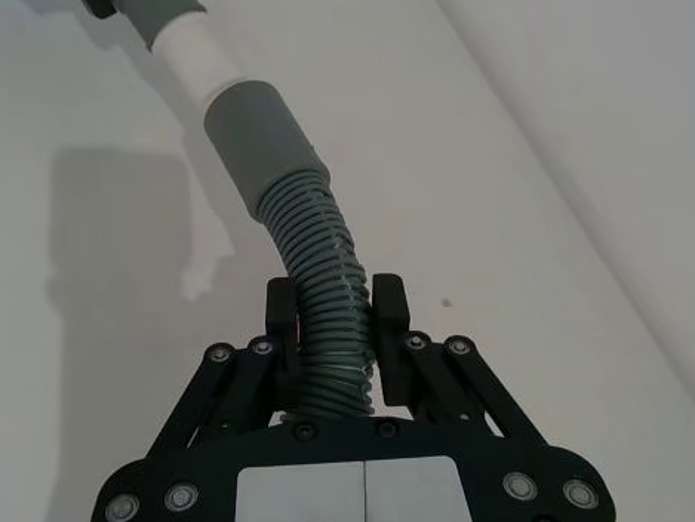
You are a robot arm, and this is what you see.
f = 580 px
How far would I have to move to get from the point at column 657, row 356 to the point at column 397, row 61 in a straight line?
[A] 0.051m
[B] 0.102m
[C] 0.026m
[D] 0.202m

[D] 0.202m

Quick one: the point at column 295, row 378 nearer the lens than the point at column 48, row 150?
[A] No
[B] Yes

[B] Yes

Please verify whether the lens is less than 0.5m from the point at column 397, row 61.
[A] No
[B] Yes

[B] Yes

what's the real distance the point at column 434, row 89 to the point at column 295, row 378
[A] 0.100m
[B] 0.207m

[B] 0.207m

